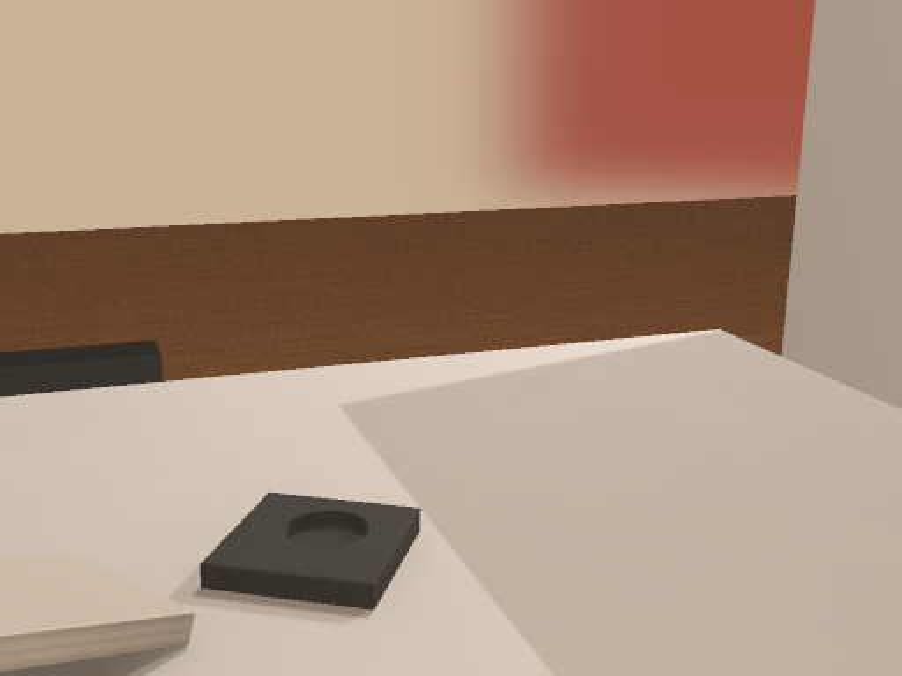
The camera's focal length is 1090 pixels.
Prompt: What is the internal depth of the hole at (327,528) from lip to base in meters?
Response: 0.006 m.

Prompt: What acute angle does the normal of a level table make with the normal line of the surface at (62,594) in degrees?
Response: 18°.

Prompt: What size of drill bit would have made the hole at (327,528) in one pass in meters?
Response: 0.031 m.

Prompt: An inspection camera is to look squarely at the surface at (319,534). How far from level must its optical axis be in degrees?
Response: 88°.

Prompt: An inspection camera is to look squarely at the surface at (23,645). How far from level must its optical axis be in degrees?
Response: 0°.

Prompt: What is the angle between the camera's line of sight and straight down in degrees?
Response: 74°.

